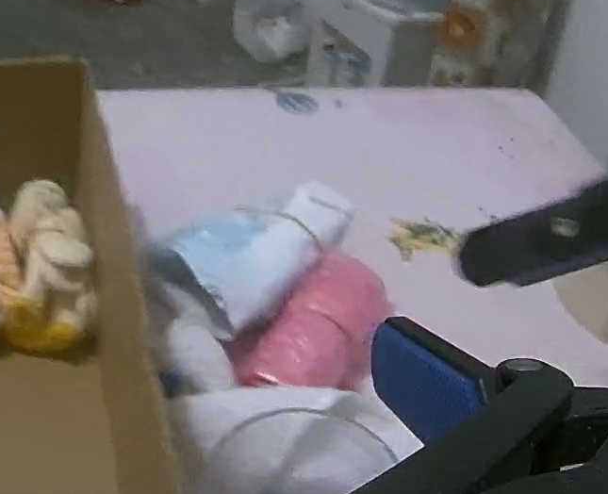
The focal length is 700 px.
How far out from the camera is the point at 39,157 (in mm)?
408

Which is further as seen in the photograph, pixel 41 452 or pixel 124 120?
pixel 124 120

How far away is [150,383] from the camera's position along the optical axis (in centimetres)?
21.6

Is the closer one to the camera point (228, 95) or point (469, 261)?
point (469, 261)

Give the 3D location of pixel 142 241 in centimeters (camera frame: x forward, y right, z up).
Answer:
(43.5, -10.0, 0.3)

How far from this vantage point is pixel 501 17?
42.32 inches

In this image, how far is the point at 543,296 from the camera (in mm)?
464

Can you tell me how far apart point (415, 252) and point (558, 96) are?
33.06 inches

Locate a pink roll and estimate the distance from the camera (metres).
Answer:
(314,316), 0.356 metres

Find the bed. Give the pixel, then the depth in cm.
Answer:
(474,146), 61.3 cm

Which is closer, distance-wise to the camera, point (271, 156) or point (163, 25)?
point (271, 156)

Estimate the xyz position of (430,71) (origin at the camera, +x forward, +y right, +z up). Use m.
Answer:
(1.259, 0.239, 0.313)

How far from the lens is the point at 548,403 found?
0.088 metres

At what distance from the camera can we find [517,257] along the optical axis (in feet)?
0.639

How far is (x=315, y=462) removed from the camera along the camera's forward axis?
283mm

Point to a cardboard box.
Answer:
[125,288]

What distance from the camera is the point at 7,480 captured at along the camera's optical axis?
0.928 feet

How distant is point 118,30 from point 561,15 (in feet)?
3.861

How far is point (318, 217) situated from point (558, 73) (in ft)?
3.068

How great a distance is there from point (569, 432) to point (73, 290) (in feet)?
0.948
